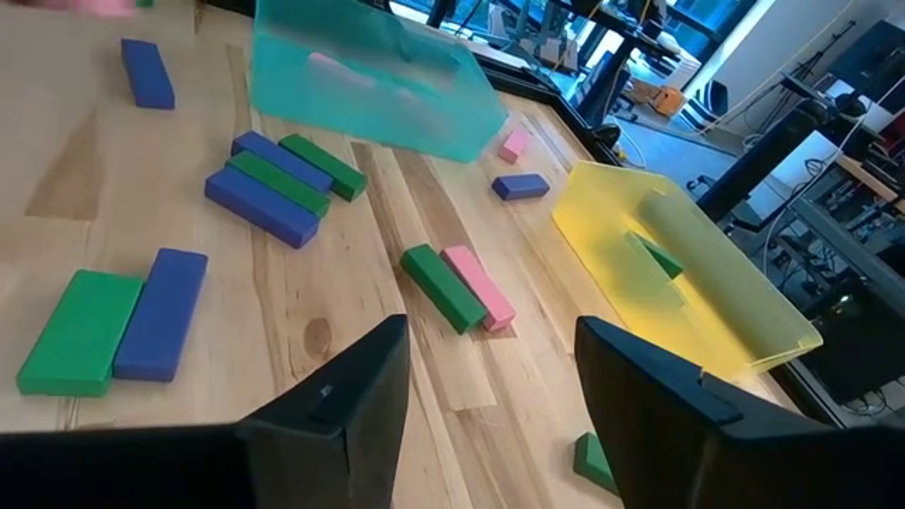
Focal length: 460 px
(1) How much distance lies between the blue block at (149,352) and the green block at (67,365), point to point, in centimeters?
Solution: about 3 centimeters
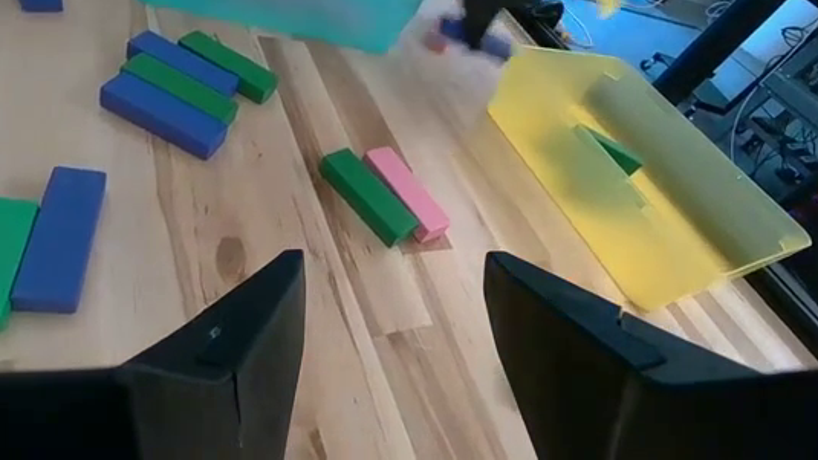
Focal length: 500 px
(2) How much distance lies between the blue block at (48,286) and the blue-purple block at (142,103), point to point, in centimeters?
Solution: about 13 centimeters
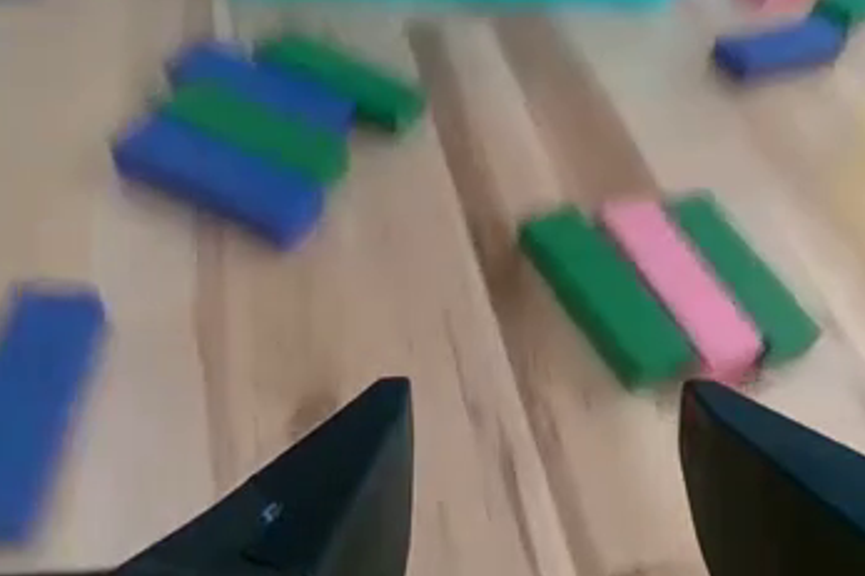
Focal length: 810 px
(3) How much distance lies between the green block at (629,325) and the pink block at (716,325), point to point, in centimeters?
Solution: about 3 centimeters
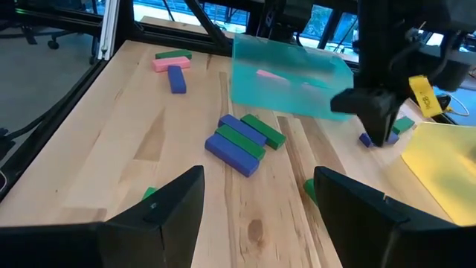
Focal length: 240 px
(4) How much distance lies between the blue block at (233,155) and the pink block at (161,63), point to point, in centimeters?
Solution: about 27 centimeters
